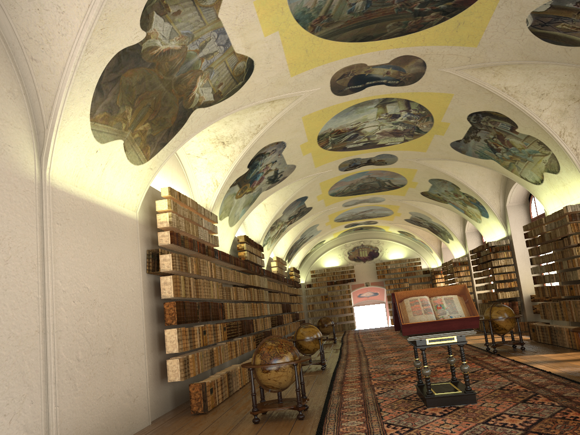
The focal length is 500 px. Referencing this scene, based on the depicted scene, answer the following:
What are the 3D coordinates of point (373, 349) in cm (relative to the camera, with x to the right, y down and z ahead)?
(328, 480, 1972)

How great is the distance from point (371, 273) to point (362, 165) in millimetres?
19639

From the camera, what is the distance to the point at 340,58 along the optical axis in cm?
1157

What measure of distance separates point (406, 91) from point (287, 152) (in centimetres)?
432

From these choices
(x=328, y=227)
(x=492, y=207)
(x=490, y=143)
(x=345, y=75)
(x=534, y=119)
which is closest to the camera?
(x=345, y=75)

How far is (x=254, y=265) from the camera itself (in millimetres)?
19612

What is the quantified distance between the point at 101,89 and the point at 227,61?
2873 millimetres

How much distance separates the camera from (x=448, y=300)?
8552 mm

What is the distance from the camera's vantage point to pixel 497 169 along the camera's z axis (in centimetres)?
1791

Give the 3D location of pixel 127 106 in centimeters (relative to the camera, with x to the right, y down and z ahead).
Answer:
(-278, -207, 860)

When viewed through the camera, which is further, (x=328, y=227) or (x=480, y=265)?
(x=328, y=227)

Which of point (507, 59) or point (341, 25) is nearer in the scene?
point (341, 25)

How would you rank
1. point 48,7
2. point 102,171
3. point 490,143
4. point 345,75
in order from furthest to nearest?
point 490,143 > point 345,75 > point 102,171 > point 48,7

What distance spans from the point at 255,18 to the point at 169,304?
19.3 ft

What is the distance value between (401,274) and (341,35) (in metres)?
29.5

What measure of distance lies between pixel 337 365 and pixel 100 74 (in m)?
11.4

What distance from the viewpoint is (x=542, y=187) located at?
53.6 feet

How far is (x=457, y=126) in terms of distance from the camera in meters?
15.9

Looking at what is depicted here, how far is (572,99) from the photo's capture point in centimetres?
1304

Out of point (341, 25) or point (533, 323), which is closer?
point (341, 25)

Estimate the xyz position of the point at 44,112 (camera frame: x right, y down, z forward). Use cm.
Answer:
(-354, -165, 724)

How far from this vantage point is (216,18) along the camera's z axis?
8515 millimetres

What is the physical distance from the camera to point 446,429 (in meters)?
6.83
